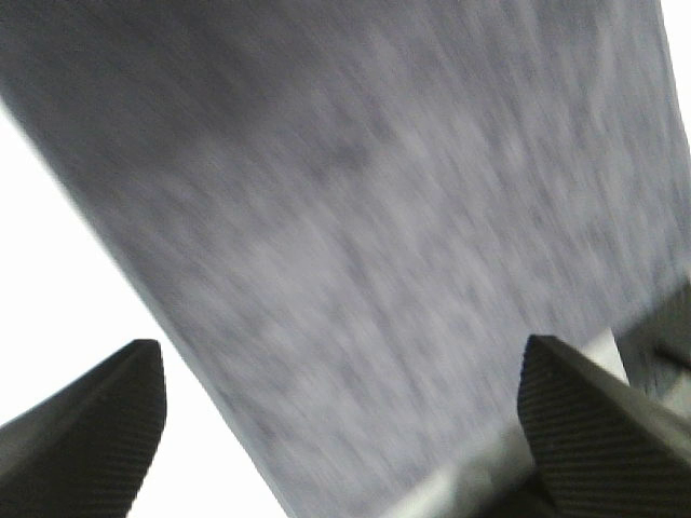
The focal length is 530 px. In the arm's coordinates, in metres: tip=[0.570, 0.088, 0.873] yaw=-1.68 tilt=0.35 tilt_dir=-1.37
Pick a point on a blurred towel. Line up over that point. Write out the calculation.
Blurred towel: at (378, 249)
Spot straight below the gripper: (236, 226)
Offset right in the image ≈ 0.073 m
Offset up in the image ≈ -0.017 m
Image right, in the arm's axes = (cos(yaw), sin(yaw)) = (cos(-1.68), sin(-1.68)) = (-0.109, -0.994)
Image up, in the arm's axes = (-sin(yaw), cos(yaw)) = (0.994, -0.109)
Move = offset right × image right + offset up × image up = 0.073 × (-0.109, -0.994) + (-0.017) × (0.994, -0.109) = (-0.025, -0.071) m
New position = tip + move = (0.570, 0.088) + (-0.025, -0.071) = (0.545, 0.017) m
Distance to move = √((-0.025)² + (-0.071)²) = 0.075 m
Lined up already (within 0.02 m)? 0.075 ≥ 0.02, so no
